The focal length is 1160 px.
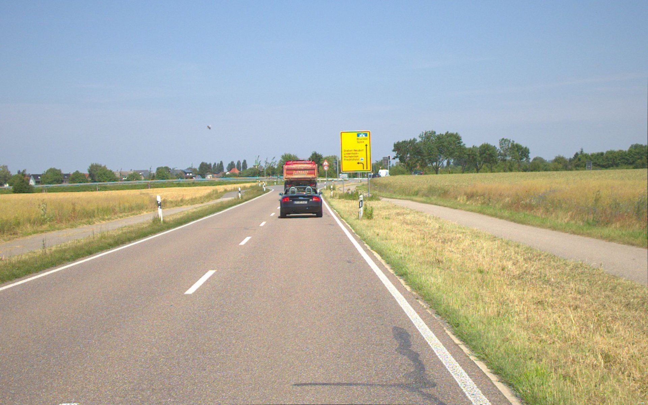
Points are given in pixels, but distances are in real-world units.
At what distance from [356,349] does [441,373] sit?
1354 mm

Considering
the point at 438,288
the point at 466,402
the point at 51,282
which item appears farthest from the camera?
the point at 51,282

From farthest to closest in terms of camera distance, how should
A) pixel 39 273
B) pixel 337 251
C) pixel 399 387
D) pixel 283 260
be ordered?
pixel 337 251 > pixel 283 260 > pixel 39 273 > pixel 399 387

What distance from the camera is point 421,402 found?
8056 mm

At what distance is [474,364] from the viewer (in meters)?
9.68

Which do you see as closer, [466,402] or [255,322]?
[466,402]

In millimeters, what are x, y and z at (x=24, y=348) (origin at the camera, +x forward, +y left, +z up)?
(10602, 2724, -1364)

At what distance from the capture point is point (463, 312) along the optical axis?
12848 mm

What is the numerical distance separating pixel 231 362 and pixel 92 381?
1.30m

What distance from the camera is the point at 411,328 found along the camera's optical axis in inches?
470

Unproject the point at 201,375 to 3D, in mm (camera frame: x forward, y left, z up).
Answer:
(9063, 946, -1380)

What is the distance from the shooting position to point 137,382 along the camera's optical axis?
28.7ft

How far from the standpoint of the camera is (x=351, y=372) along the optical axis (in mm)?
9250

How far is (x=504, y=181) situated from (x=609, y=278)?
5328cm

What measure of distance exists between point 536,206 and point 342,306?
38034mm

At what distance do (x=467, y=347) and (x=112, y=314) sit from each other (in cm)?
457

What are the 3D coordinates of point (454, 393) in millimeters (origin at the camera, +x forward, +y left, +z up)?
(8403, -967, -1404)

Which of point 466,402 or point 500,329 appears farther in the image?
point 500,329

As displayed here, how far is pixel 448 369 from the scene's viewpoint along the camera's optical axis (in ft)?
31.2

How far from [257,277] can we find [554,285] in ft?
15.1

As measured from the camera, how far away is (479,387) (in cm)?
864

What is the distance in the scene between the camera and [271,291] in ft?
51.4

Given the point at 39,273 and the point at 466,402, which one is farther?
the point at 39,273
